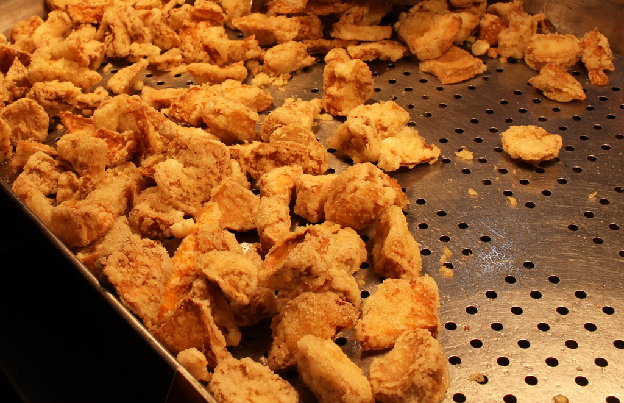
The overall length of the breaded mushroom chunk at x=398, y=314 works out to 0.048 m.
